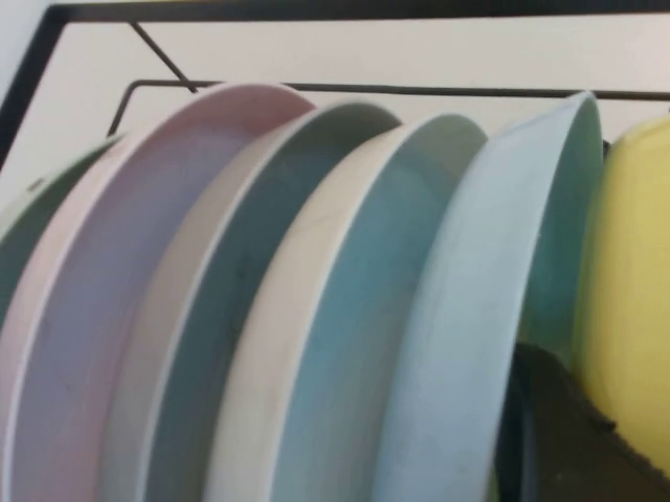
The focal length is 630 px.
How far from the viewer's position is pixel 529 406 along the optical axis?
0.278 feet

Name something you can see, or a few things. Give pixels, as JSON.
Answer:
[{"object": "light-blue plate", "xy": [471, 315]}, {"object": "yellow plate", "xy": [628, 272]}]

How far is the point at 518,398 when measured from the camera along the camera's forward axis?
9.1cm

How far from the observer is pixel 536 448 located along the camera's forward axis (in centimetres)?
7.6

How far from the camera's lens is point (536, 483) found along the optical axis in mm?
68

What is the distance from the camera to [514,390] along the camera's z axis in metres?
0.09
